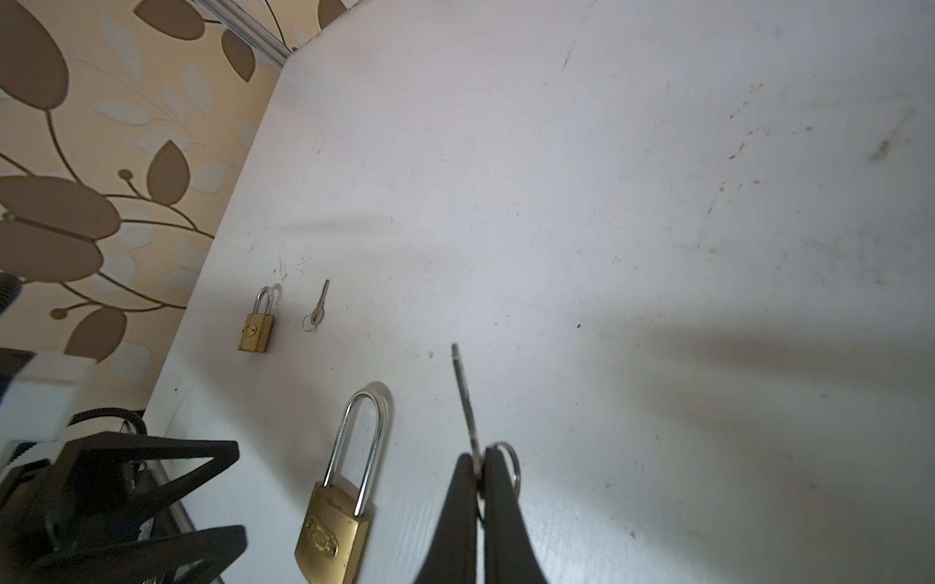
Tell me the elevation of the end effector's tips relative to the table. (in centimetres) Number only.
8.1
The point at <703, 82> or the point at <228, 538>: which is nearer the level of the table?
point at <703, 82>
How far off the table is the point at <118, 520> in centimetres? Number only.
9.2
